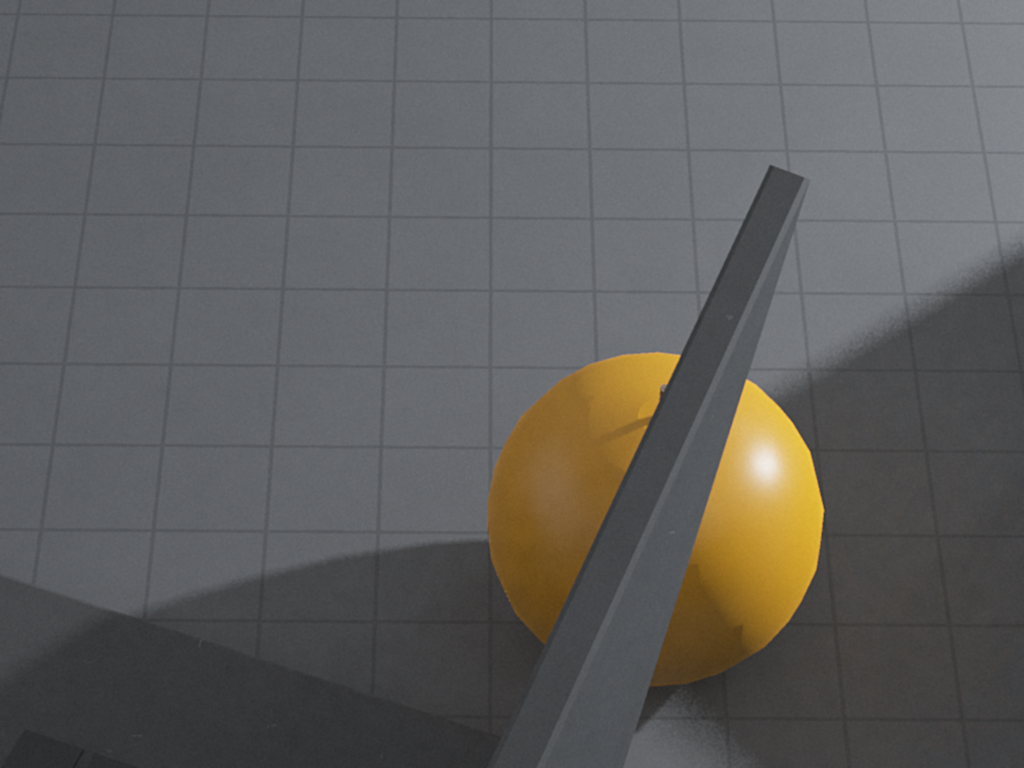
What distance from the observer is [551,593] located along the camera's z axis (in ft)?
2.214

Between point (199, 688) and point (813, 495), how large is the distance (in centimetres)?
15.9

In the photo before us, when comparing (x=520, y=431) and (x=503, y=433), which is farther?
(x=503, y=433)

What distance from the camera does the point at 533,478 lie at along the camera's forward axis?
0.677 meters

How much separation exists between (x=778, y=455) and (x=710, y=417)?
17.9cm

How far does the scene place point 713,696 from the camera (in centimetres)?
71.3

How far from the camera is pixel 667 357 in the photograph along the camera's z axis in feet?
2.282

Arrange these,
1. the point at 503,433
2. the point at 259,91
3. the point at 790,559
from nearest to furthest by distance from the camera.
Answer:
the point at 790,559
the point at 503,433
the point at 259,91

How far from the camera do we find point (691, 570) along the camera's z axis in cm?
66.3

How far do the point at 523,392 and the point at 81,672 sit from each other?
0.505 feet

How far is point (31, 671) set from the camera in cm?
70.1

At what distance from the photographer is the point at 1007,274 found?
816mm

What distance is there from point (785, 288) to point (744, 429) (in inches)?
5.57

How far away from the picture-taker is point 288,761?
26.92 inches

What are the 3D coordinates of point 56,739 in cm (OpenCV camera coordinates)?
(-11.1, 8.7, 68.7)

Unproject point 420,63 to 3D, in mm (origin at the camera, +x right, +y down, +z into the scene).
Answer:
(-28, -100, 873)

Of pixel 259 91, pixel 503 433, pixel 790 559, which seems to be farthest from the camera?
pixel 259 91

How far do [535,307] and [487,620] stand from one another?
4.45 inches

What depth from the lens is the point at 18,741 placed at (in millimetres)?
685

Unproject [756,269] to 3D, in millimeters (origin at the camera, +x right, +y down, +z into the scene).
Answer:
(44, -21, 504)

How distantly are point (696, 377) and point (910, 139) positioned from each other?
385mm
